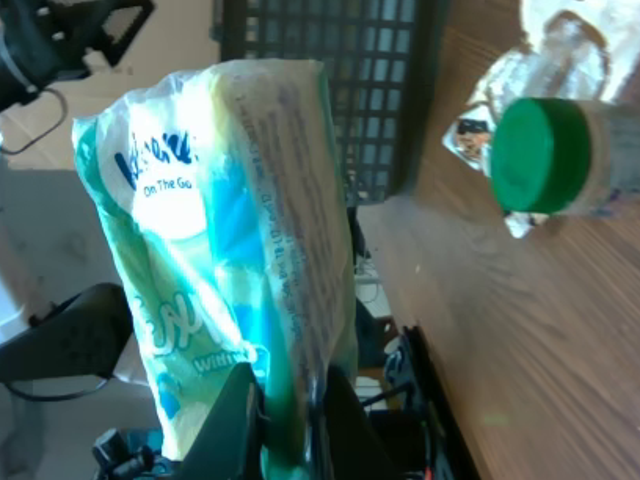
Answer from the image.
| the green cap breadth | 5.8 cm |
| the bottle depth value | 26.4 cm |
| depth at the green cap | 27.0 cm |
